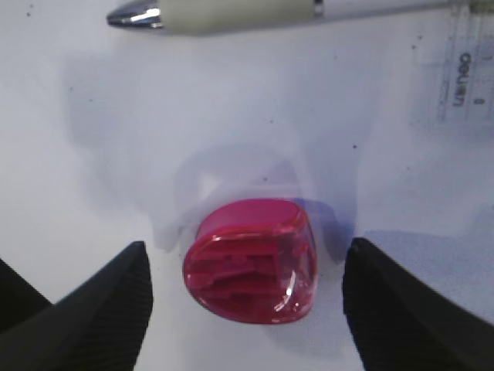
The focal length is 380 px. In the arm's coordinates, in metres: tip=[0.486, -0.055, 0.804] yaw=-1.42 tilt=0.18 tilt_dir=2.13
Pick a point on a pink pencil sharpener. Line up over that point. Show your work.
Pink pencil sharpener: at (251, 260)
Spot straight below the gripper: (244, 250)
Error right in the picture ≈ 0.002 m
Error up in the picture ≈ 0.003 m
Picture right, in the arm's axes = (cos(yaw), sin(yaw)) = (cos(-1.42), sin(-1.42)) = (0.150, -0.989)
Picture up, in the arm's axes = (-sin(yaw), cos(yaw)) = (0.989, 0.150)
Move = error right × picture right + error up × picture up = 0.002 × (0.150, -0.989) + 0.003 × (0.989, 0.150) = (0.003, -0.002) m
New position = tip + move = (0.486, -0.055) + (0.003, -0.002) = (0.489, -0.057) m
Length of the move = √(0.003² + (-0.002)²) = 0.004 m
Lined up before moving (within 0.02 m)? 0.004 < 0.02, so yes
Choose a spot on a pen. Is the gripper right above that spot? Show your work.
Pen: at (232, 12)
Spot straight below the gripper: (244, 250)
Error right in the picture ≈ -0.005 m
Error up in the picture ≈ 0.068 m
Picture right, in the arm's axes = (cos(yaw), sin(yaw)) = (cos(-1.42), sin(-1.42)) = (0.150, -0.989)
Picture up, in the arm's axes = (-sin(yaw), cos(yaw)) = (0.989, 0.150)
Move = error right × picture right + error up × picture up = -0.005 × (0.150, -0.989) + 0.068 × (0.989, 0.150) = (0.067, 0.015) m
New position = tip + move = (0.486, -0.055) + (0.067, 0.015) = (0.553, -0.040) m
Length of the move = √(0.067² + 0.015²) = 0.069 m
Lined up (within 0.02 m)? 0.069 ≥ 0.02, so no
